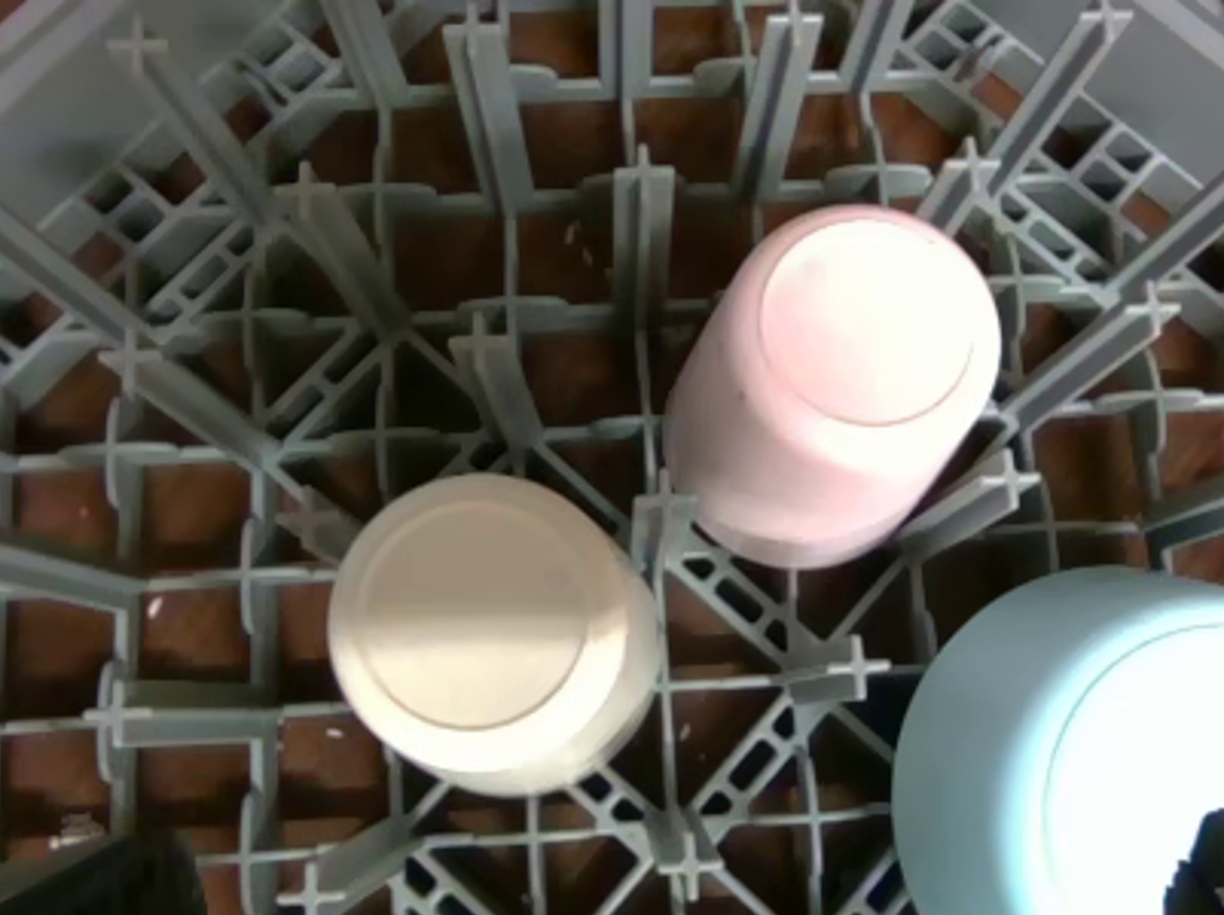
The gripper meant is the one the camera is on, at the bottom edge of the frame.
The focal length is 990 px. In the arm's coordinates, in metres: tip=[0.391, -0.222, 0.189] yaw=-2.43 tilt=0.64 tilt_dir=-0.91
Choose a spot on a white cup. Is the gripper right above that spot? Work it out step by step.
White cup: at (492, 635)
Going straight down, the gripper lands at: (649, 811)
Gap right in the image ≈ -0.032 m
Gap up in the image ≈ 0.037 m
Image right, in the arm's axes = (cos(yaw), sin(yaw)) = (cos(-2.43), sin(-2.43)) = (-0.757, -0.653)
Image up, in the arm's axes = (-sin(yaw), cos(yaw)) = (0.653, -0.757)
Move = gap right * image right + gap up * image up = -0.032 * (-0.757, -0.653) + 0.037 * (0.653, -0.757) = (0.048, -0.007) m
Target = tip + move = (0.391, -0.222) + (0.048, -0.007) = (0.439, -0.229) m
Length of the move = sqrt(0.048^2 + (-0.007)^2) = 0.049 m
Lined up (within 0.02 m)? 0.049 >= 0.02, so no
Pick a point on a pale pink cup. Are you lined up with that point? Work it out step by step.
Pale pink cup: at (840, 370)
Going straight down, the gripper lands at: (649, 811)
Gap right in the image ≈ 0.036 m
Gap up in the image ≈ 0.091 m
Image right, in the arm's axes = (cos(yaw), sin(yaw)) = (cos(-2.43), sin(-2.43)) = (-0.757, -0.653)
Image up, in the arm's axes = (-sin(yaw), cos(yaw)) = (0.653, -0.757)
Move = gap right * image right + gap up * image up = 0.036 * (-0.757, -0.653) + 0.091 * (0.653, -0.757) = (0.032, -0.092) m
Target = tip + move = (0.391, -0.222) + (0.032, -0.092) = (0.423, -0.314) m
Length of the move = sqrt(0.032^2 + (-0.092)^2) = 0.097 m
Lined up (within 0.02 m)? 0.097 >= 0.02, so no
